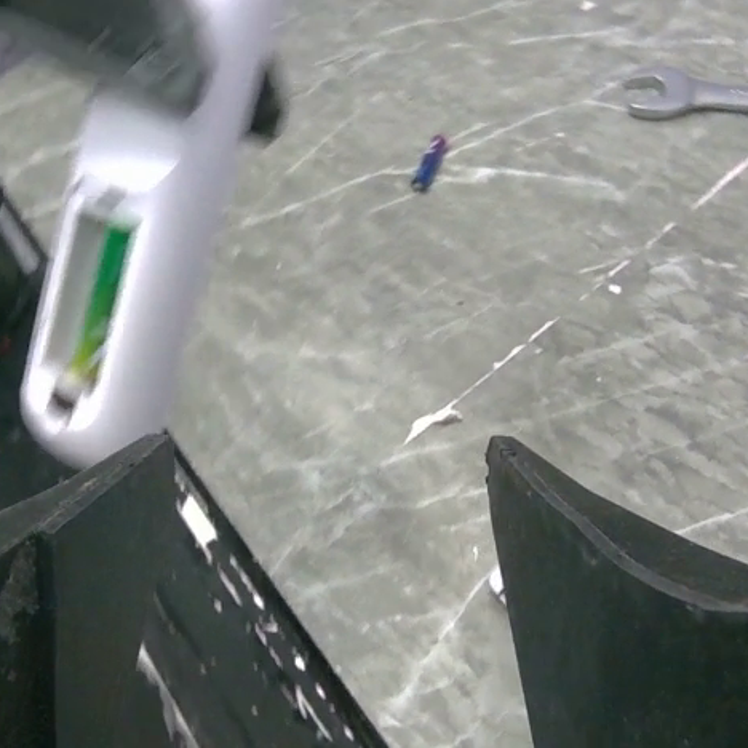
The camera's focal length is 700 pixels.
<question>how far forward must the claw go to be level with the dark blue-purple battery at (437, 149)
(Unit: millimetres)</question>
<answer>approximately 331 millimetres</answer>
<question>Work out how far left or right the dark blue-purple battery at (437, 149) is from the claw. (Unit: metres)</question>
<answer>right by 0.061 metres</answer>
